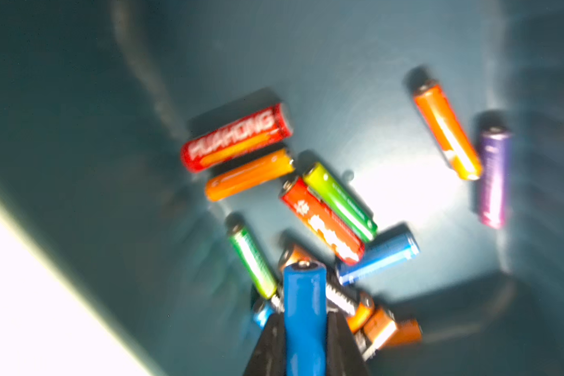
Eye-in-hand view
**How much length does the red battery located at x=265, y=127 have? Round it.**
0.05 m

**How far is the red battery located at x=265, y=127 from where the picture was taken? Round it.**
0.11 m

